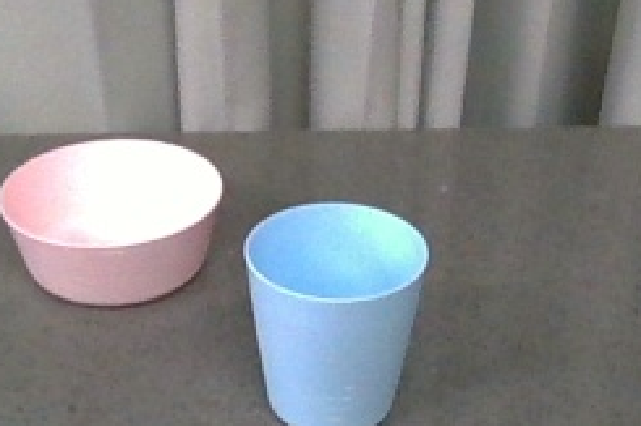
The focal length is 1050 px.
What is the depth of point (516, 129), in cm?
73.5
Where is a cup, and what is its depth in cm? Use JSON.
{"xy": [336, 270], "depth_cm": 47.4}
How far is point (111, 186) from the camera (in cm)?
61.0
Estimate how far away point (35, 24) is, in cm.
69.3
